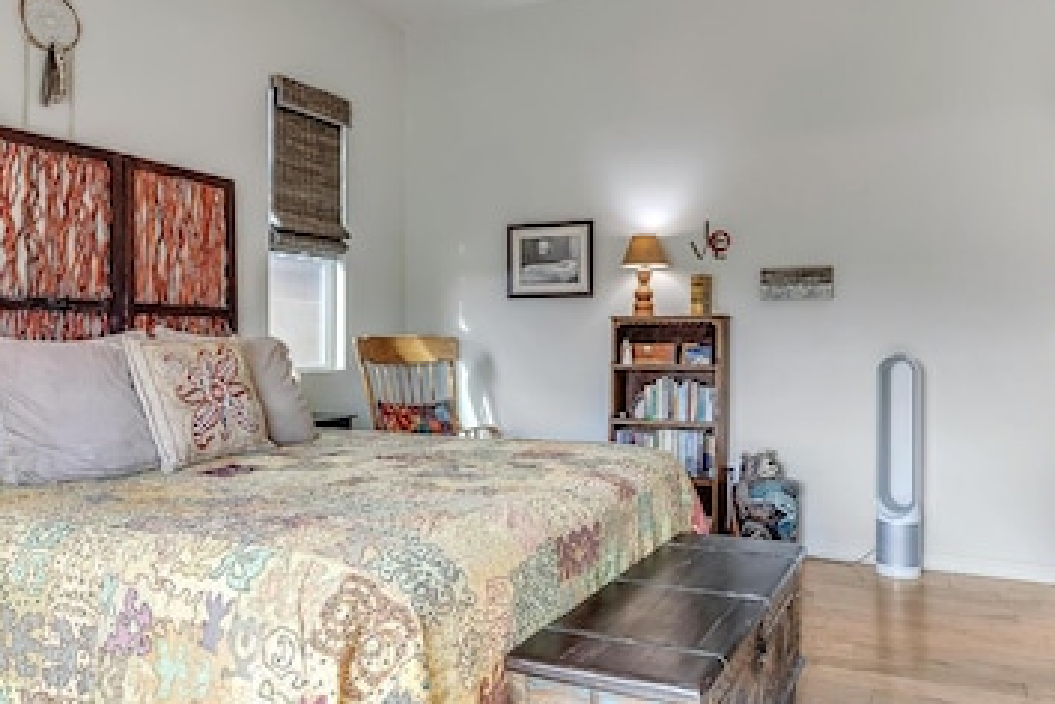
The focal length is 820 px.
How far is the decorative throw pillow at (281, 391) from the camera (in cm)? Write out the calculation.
Opposite edges: (262, 335), (296, 445)
Actual span ≈ 41.2 cm
Apparent span = √((296 - 262)² + (445 - 335)²) = 115 px
Depth = focal length · actual span / apparent span = 820 · 41.2 / 115 = 293.8 cm
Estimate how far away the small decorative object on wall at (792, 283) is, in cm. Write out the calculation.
Opposite edges: (759, 285), (835, 282)
Actual span ≈ 37.9 cm
Apparent span = √((835 - 759)² + (285 - 282)²) = 76 px
Depth = focal length · actual span / apparent span = 820 · 37.9 / 76 = 408.9 cm
